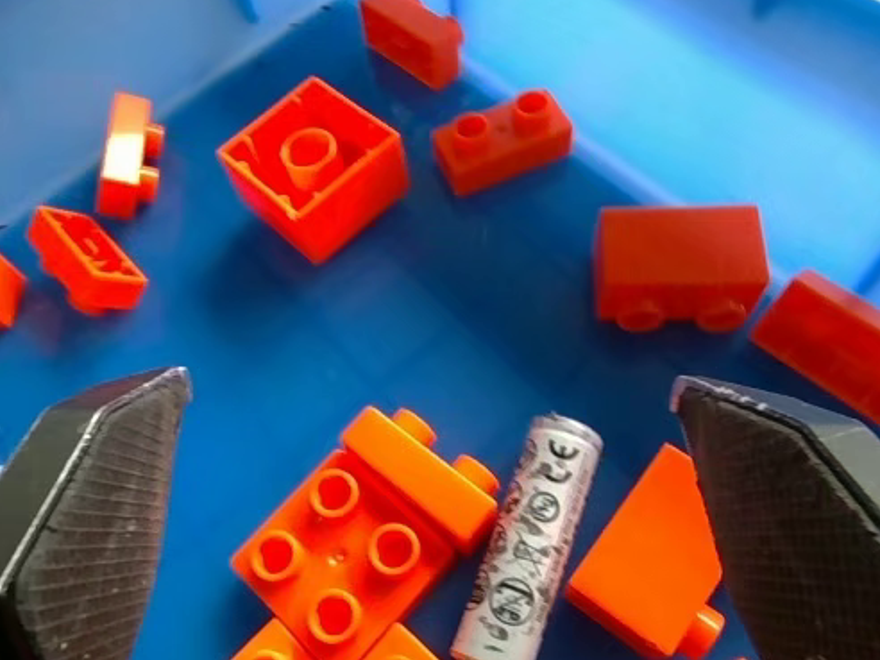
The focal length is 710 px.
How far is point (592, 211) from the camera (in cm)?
16.7
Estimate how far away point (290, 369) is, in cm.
16.2
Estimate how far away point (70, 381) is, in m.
0.171
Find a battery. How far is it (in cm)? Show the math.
Position in the image: (523, 548)
Opposite edges: (493, 536), (566, 561)
Size in pixels = sqrt((566 - 493)^2 + (561 - 536)^2) = 77 px
Physical size: about 1.3 cm
Depth = focal length * physical size / size in pixels = 710 * 1.3 / 77 = 12.0 cm
